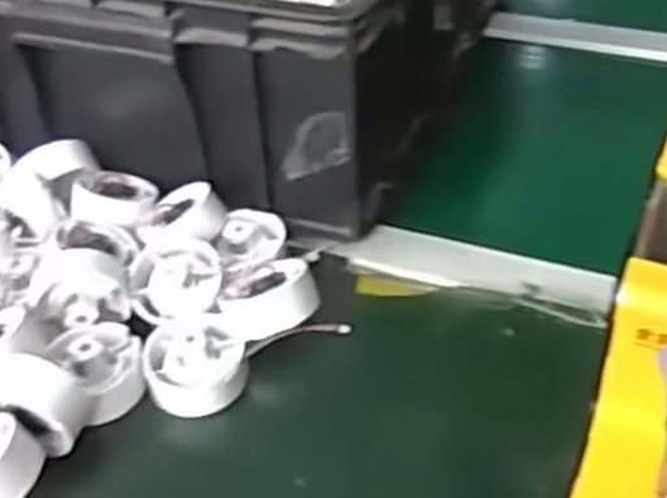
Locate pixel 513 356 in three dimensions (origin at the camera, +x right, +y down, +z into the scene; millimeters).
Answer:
(99, 59, 508)

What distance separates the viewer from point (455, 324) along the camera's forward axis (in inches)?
20.91

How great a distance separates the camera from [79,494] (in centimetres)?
46.4

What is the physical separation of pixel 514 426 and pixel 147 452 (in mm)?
190

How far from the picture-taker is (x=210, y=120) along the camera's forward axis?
0.559 meters

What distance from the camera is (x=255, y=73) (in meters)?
0.531

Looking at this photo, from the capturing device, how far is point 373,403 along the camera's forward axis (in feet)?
1.618

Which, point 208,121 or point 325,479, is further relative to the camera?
point 208,121

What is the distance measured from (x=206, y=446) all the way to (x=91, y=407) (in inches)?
2.47

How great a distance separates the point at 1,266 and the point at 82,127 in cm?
12.3

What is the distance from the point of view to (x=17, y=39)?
569 mm

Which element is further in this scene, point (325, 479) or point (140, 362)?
point (140, 362)

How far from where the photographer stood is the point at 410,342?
524mm

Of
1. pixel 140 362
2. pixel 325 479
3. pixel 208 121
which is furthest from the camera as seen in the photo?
pixel 208 121

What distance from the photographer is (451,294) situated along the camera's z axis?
55.1cm

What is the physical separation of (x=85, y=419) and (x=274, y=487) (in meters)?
0.104

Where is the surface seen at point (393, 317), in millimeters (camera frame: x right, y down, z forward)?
(36, 40, 540)

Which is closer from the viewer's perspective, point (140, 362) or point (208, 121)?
point (140, 362)

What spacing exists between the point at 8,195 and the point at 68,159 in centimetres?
4.5

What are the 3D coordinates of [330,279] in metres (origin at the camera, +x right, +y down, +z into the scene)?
(-0.002, 0.018, 0.572)

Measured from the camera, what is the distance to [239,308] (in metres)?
0.523

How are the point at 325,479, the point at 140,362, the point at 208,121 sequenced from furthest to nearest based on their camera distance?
the point at 208,121 > the point at 140,362 > the point at 325,479

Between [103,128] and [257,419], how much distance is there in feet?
0.831
